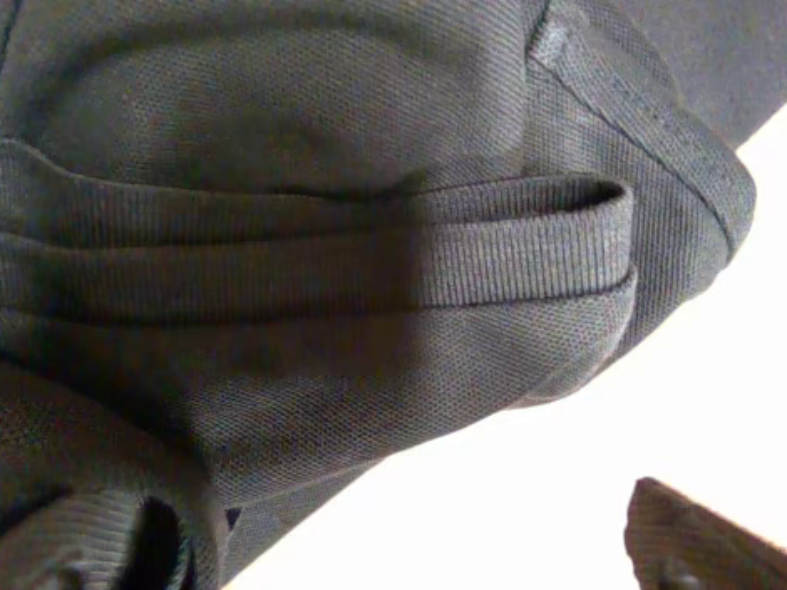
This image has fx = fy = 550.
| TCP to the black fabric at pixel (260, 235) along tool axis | 0.019m. |
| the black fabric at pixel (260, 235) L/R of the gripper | Left. |
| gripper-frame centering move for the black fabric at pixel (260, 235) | Left 0.019m, up 0.041m. |
